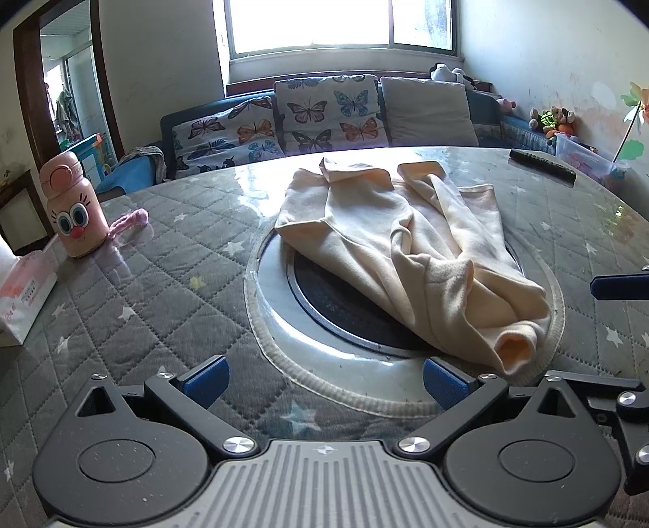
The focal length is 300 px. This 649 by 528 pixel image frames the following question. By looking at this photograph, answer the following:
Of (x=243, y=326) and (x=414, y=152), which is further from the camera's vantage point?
(x=414, y=152)

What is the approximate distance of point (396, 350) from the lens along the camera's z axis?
19.5 centimetres

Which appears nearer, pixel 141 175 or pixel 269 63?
pixel 141 175

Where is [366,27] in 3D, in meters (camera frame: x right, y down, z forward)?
(0.344, -2.246, 1.892)

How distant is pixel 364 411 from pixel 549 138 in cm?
195.4

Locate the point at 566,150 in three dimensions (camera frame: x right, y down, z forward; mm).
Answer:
(1300, -734, 1128)

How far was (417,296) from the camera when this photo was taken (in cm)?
18.4

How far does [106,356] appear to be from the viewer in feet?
0.66

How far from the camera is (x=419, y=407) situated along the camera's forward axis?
0.533 feet

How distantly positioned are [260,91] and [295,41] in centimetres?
92.9

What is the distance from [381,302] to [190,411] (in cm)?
16.2

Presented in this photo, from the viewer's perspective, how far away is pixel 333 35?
192.4cm

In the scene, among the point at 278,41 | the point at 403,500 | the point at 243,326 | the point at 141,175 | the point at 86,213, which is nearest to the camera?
the point at 403,500

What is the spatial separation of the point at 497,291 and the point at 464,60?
3044 millimetres

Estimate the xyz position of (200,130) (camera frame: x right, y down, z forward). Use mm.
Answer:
(-713, -880, 1438)

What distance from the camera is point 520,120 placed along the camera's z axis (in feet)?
5.13

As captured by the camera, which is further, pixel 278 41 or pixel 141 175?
pixel 278 41

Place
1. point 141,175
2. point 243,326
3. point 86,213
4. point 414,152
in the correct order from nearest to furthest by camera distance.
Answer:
point 243,326
point 86,213
point 414,152
point 141,175

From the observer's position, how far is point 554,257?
0.26 meters

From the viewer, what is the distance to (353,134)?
156.1 centimetres

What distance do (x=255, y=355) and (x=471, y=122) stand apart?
2015 millimetres

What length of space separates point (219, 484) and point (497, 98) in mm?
2549

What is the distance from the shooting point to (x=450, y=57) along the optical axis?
2022 mm
